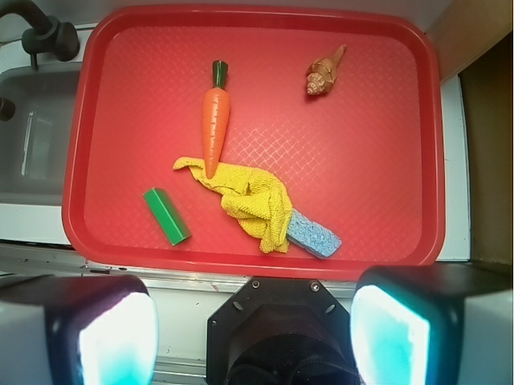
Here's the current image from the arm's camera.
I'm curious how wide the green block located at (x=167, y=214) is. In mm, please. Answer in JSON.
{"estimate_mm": 22}
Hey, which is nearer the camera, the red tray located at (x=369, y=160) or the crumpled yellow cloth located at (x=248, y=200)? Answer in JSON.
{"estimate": "crumpled yellow cloth"}
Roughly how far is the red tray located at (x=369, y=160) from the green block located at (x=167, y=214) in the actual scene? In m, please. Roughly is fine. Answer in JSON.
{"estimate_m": 0.22}
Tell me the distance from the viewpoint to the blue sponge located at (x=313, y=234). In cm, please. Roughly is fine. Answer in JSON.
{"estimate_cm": 26}
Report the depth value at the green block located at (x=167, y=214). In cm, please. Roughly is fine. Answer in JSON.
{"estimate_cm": 26}
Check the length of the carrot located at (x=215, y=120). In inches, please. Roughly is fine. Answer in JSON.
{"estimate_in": 5}
